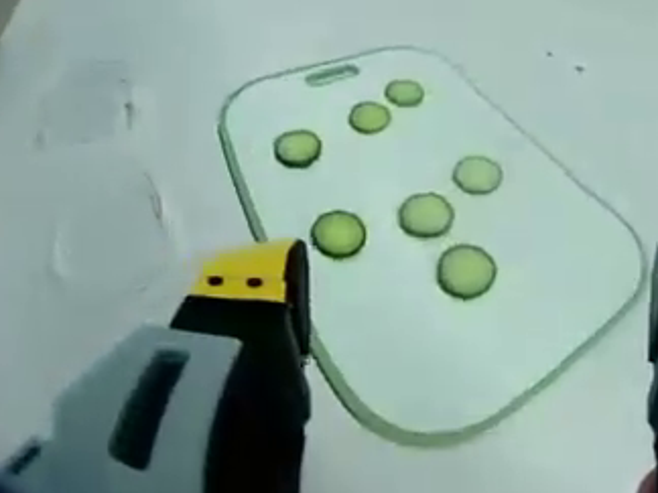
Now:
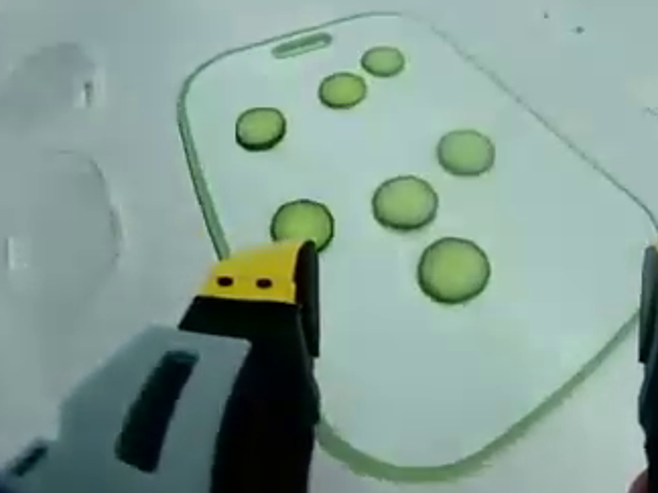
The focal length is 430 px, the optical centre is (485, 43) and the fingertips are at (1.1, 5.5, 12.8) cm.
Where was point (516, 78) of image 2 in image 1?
[523, 112]
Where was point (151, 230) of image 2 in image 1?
[199, 236]
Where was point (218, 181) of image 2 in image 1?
[261, 194]
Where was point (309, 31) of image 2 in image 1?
[338, 62]
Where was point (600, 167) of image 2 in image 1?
[592, 191]
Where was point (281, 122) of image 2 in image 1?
[316, 144]
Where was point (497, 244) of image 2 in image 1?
[502, 251]
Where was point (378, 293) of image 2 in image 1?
[402, 289]
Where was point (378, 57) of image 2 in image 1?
[400, 89]
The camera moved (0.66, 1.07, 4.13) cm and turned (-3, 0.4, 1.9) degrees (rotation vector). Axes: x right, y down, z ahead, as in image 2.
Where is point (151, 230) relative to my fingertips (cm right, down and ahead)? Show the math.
Same point in image 1: (199, 236)
Lens distortion: too large to triangulate
Depth by eye ≈ 15.5 cm
Right of the camera ≈ -17.3 cm
Down from the camera ≈ 9.6 cm
Offset = (right, down, depth) − fingertips = (-17.3, 9.6, 15.5) − (1.1, 5.5, 12.8) = (-18.4, 4.1, 2.7) cm
Between the fingers? no
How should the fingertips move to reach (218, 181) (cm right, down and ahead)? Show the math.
Same point in image 1: (261, 194)
Lens distortion: too large to triangulate
Depth by eye ≈ 18.7 cm
Right of the camera ≈ -14.2 cm
Down from the camera ≈ 7.3 cm
Offset = (right, down, depth) − fingertips = (-14.2, 7.3, 18.7) − (1.1, 5.5, 12.8) = (-15.3, 1.8, 5.9) cm
Between the fingers? no
